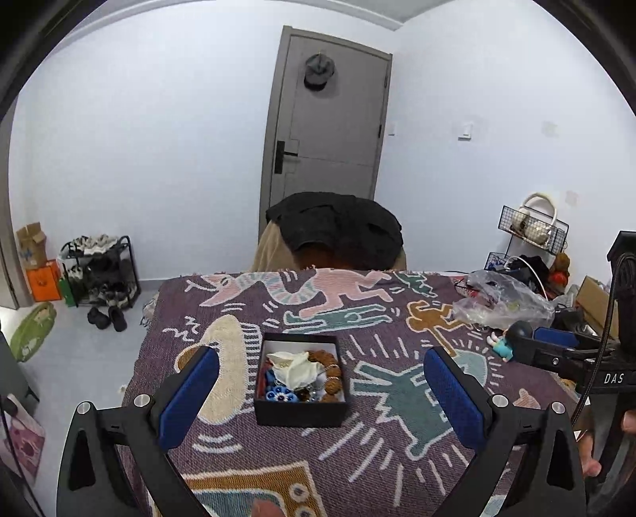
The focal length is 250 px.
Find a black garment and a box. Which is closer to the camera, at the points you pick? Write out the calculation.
Black garment: at (361, 232), depth ≈ 82.0 cm
Box: at (270, 413), depth ≈ 23.8 cm
Compare the depths: 23.8 < 82.0
Closer: box
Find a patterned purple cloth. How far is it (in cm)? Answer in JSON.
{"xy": [396, 456], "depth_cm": 22.5}
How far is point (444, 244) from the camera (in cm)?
120.6
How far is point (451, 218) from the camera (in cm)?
114.1
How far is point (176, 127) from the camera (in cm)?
119.8
